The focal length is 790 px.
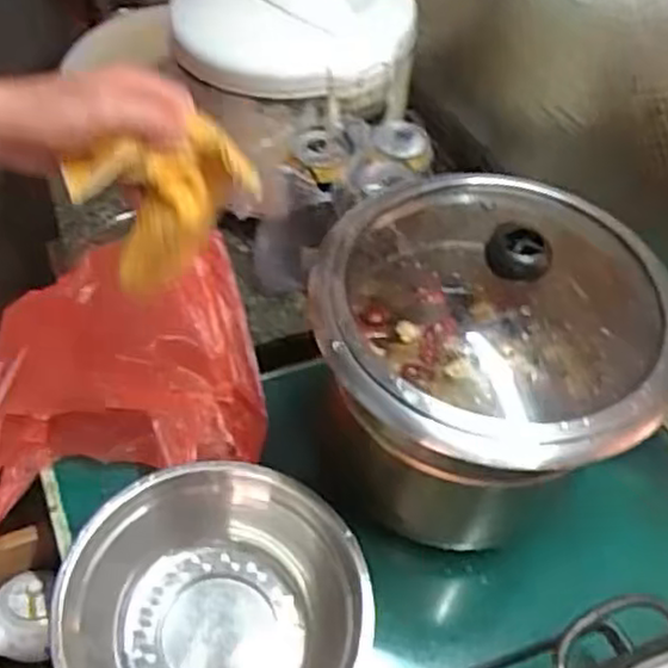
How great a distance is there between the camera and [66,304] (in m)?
0.76

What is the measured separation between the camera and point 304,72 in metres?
0.80

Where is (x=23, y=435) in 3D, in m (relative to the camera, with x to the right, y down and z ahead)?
(-0.281, 0.092, 0.694)

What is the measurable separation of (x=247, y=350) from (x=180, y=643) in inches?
11.35

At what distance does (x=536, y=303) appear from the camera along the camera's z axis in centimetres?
55.8

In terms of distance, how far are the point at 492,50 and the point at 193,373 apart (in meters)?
0.55

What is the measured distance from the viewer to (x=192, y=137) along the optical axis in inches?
20.45

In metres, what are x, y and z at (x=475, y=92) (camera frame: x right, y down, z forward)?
(0.176, -0.303, 1.020)

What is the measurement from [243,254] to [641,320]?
1.691ft

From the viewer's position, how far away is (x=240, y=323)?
0.79 m

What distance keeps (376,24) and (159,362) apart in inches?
15.74

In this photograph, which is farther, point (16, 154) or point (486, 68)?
point (486, 68)

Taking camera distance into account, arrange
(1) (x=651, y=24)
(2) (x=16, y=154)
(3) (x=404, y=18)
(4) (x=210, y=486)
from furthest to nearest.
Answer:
(3) (x=404, y=18)
(1) (x=651, y=24)
(4) (x=210, y=486)
(2) (x=16, y=154)

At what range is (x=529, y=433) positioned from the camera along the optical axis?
1.660 ft

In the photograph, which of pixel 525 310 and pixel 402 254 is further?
pixel 402 254

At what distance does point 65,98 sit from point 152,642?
1.385 ft

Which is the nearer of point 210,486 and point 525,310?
point 525,310

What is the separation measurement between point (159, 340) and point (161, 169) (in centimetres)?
25.7

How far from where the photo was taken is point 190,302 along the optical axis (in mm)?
745

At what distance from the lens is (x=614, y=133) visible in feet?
2.63

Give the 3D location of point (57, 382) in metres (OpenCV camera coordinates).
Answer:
(-0.245, 0.043, 0.683)

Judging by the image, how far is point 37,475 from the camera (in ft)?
2.28

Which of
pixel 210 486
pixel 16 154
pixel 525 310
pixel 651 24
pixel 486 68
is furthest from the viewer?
pixel 486 68
